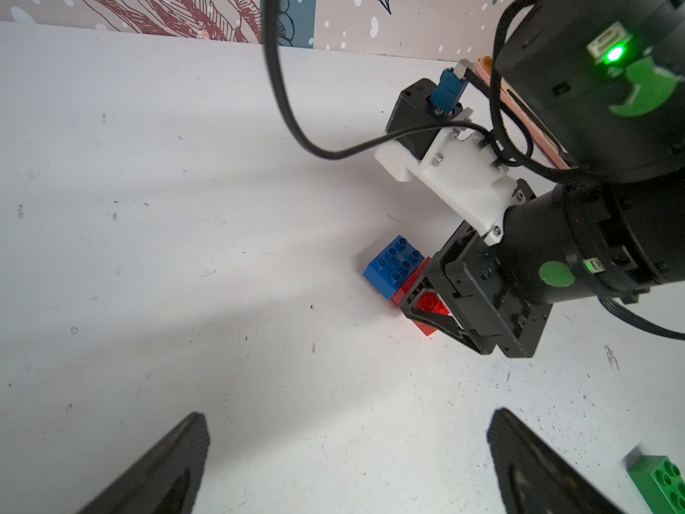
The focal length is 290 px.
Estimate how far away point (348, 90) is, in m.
0.437
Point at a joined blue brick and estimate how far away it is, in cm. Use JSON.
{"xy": [389, 269], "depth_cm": 26.9}
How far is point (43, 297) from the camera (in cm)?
21.0
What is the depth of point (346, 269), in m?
0.289
